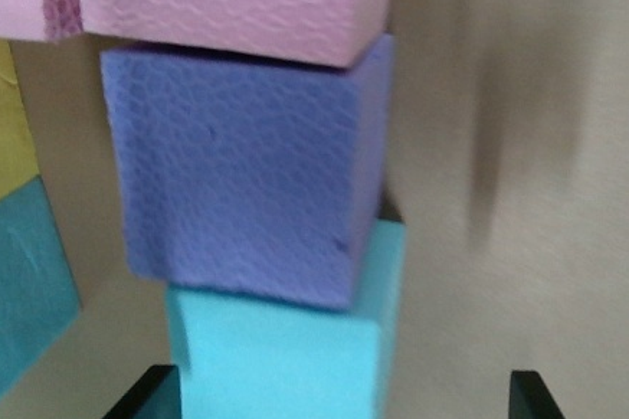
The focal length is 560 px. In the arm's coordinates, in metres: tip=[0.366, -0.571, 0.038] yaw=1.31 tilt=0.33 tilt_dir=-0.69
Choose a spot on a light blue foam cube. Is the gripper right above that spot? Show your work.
Light blue foam cube: at (284, 376)
Spot straight below the gripper: (346, 398)
Error right in the picture ≈ -0.016 m
Error up in the picture ≈ 0.011 m
Picture right, in the arm's axes = (cos(yaw), sin(yaw)) = (cos(1.31), sin(1.31)) = (0.258, 0.966)
Picture up, in the arm's axes = (-sin(yaw), cos(yaw)) = (-0.966, 0.258)
Move = error right · picture right + error up · picture up = -0.016 · (0.258, 0.966) + 0.011 · (-0.966, 0.258) = (-0.015, -0.013) m
New position = tip + move = (0.366, -0.571) + (-0.015, -0.013) = (0.351, -0.584) m
Distance to move = √((-0.015)² + (-0.013)²) = 0.01985 m
Lined up (within 0.02 m)? 0.01985 < 0.02, so yes
